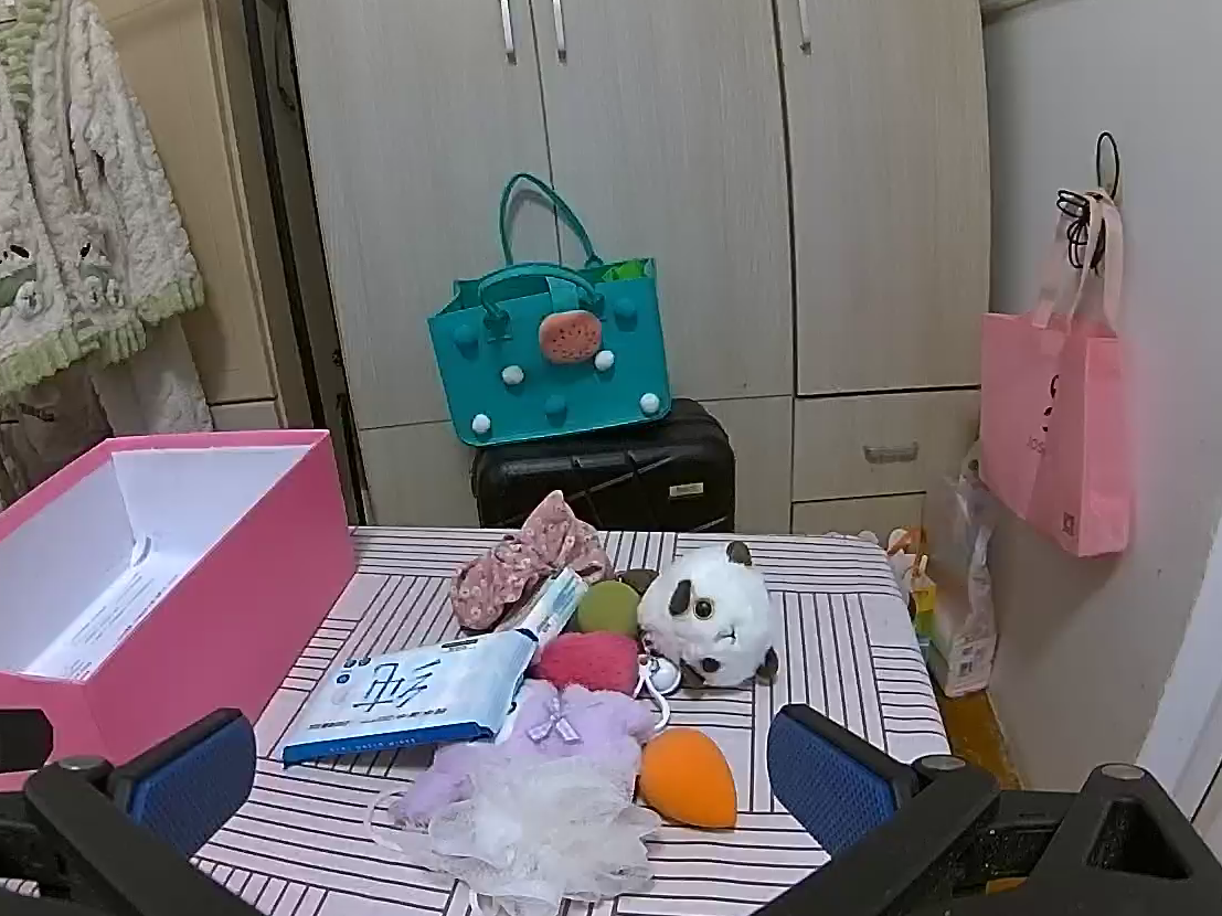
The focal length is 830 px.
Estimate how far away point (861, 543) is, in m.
0.554
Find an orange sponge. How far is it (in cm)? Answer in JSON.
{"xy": [684, 775], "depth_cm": 34.1}
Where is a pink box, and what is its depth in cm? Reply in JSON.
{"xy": [205, 570], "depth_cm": 39.8}
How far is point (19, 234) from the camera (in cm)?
91.1
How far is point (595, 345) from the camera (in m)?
1.022
